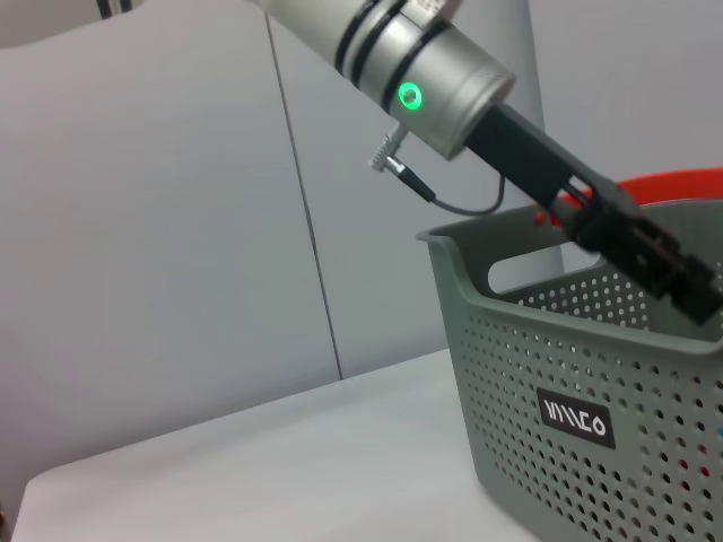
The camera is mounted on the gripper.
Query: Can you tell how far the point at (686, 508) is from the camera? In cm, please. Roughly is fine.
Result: 31
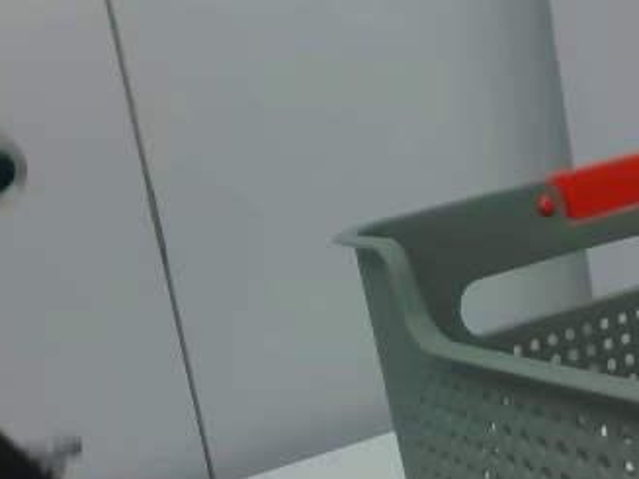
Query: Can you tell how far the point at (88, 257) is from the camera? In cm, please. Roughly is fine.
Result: 84
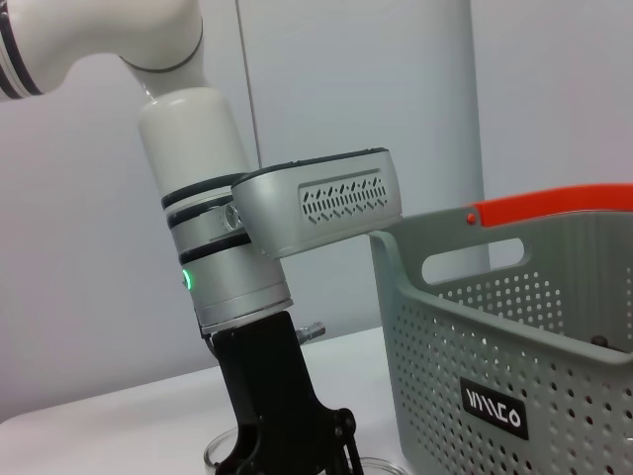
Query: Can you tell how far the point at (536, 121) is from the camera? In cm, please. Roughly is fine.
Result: 77
